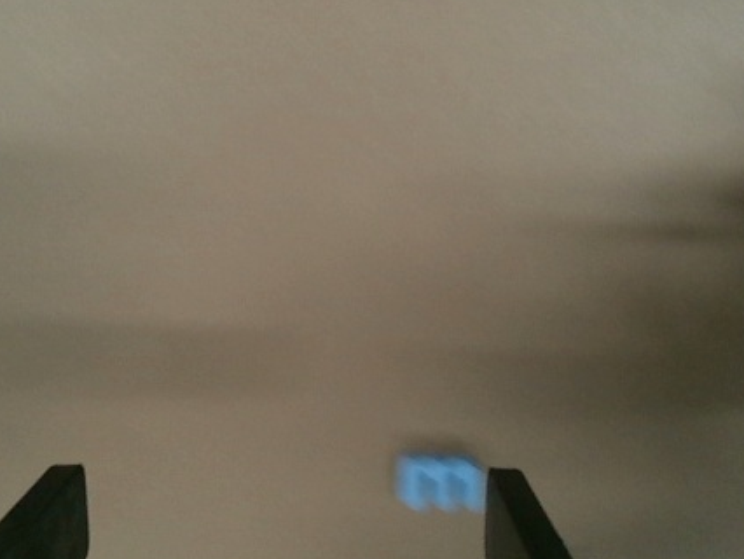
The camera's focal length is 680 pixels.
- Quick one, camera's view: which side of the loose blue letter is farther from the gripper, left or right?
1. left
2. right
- 2
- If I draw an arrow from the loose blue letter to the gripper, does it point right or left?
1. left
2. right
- 1
